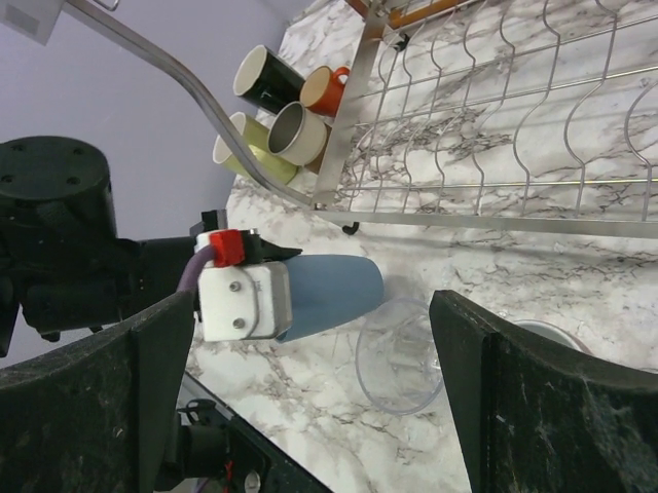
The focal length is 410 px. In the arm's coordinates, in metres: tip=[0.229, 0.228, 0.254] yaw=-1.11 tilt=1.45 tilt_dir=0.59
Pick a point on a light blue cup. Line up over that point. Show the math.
Light blue cup: pixel (334, 288)
Where the gripper would land: (549, 382)
Gap right in the picture: about -0.121 m
Gap up in the picture: about 0.083 m
Picture right, in the arm's axes = (cos(yaw), sin(yaw)) = (cos(-1.11), sin(-1.11)) = (0.445, -0.896)
Picture up, in the arm's axes = (-sin(yaw), cos(yaw)) = (0.896, 0.445)
Move = gap right * picture right + gap up * picture up = -0.121 * (0.445, -0.896) + 0.083 * (0.896, 0.445) = (0.021, 0.145) m
Goal = tip + move = (0.229, 0.228) + (0.021, 0.145) = (0.250, 0.373) m
Distance to move = sqrt(0.021^2 + 0.145^2) = 0.147 m
Lined up to begin with (within 0.02 m)? 0.147 >= 0.02, so no
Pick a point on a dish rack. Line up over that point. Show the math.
Dish rack: pixel (491, 113)
Where the gripper would land: (549, 382)
Gap right in the picture: about 0.017 m (measured in the arm's xy plane; from this camera angle, the point appears left of the landing spot)
Gap up in the picture: about 0.259 m
Picture right, in the arm's axes = (cos(yaw), sin(yaw)) = (cos(-1.11), sin(-1.11)) = (0.445, -0.896)
Picture up, in the arm's axes = (-sin(yaw), cos(yaw)) = (0.896, 0.445)
Move = gap right * picture right + gap up * picture up = 0.017 * (0.445, -0.896) + 0.259 * (0.896, 0.445) = (0.240, 0.100) m
Goal = tip + move = (0.229, 0.228) + (0.240, 0.100) = (0.469, 0.328) m
Distance to move = sqrt(0.240^2 + 0.100^2) = 0.260 m
Lined up to begin with (within 0.02 m)? 0.260 >= 0.02, so no
